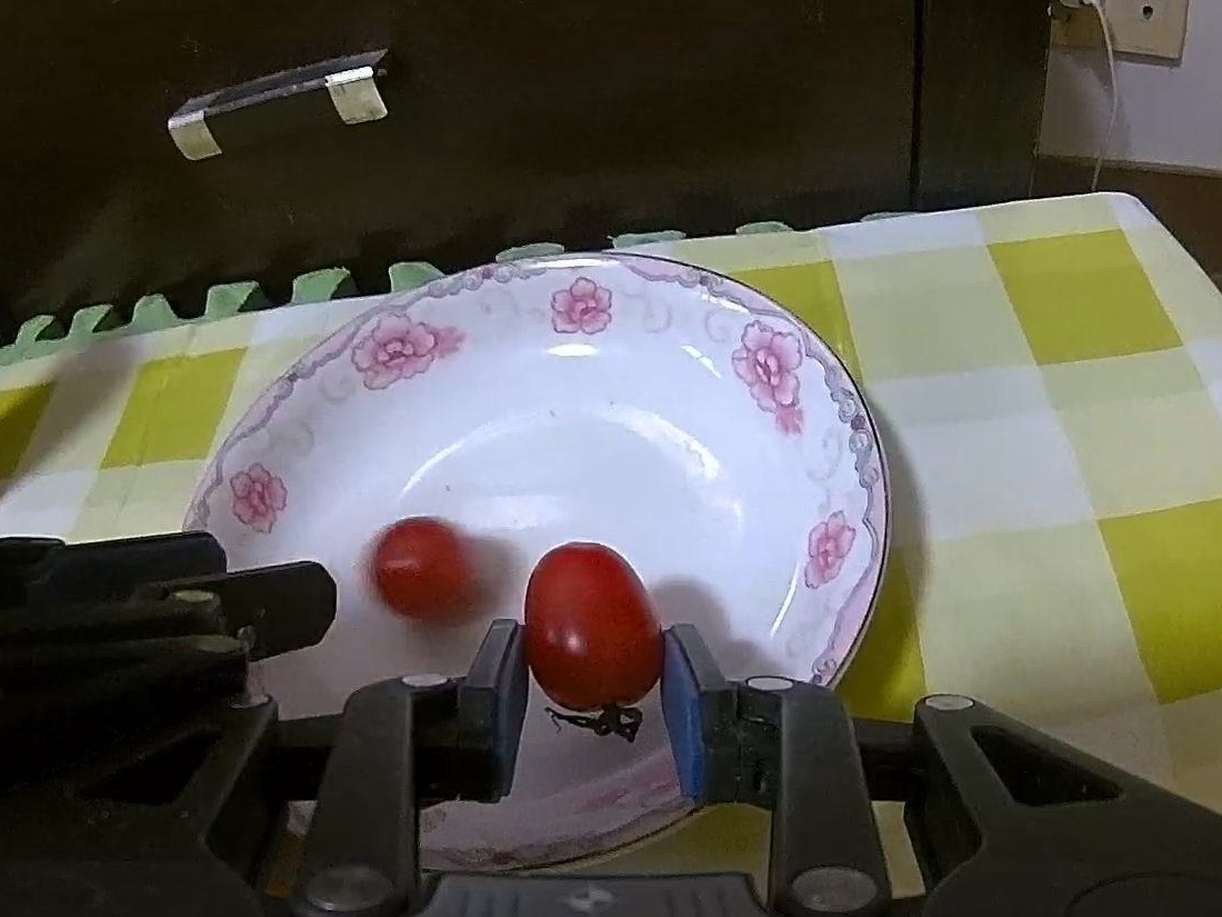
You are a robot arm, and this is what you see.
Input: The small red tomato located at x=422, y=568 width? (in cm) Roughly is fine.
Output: 3
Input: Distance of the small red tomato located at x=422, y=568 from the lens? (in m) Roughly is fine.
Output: 0.20
